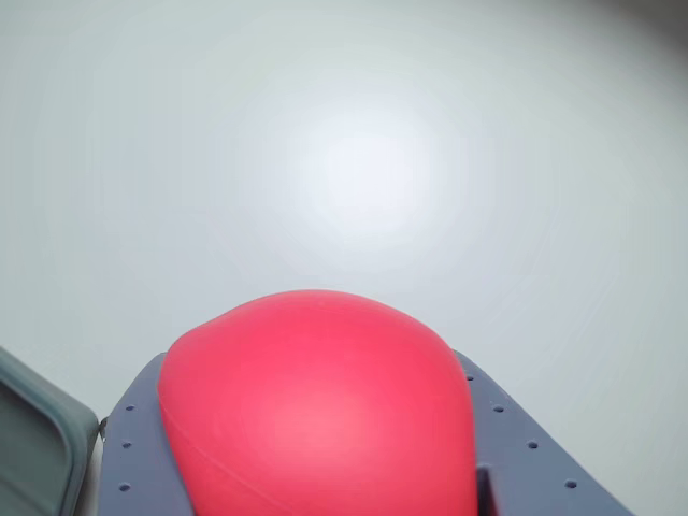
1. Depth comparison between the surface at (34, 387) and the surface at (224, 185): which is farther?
The surface at (224, 185) is the more distant one.
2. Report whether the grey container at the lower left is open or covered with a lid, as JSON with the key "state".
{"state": "open"}
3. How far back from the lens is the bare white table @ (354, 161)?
0.322 m, roughly.
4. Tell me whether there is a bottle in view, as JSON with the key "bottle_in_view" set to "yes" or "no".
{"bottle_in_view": "no"}
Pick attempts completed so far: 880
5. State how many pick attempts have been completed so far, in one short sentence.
880 pick attempts have been completed so far.
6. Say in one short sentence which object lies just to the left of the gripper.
A grey container is just to the left of the gripper.
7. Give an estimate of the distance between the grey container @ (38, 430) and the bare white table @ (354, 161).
Around 0.250 m.
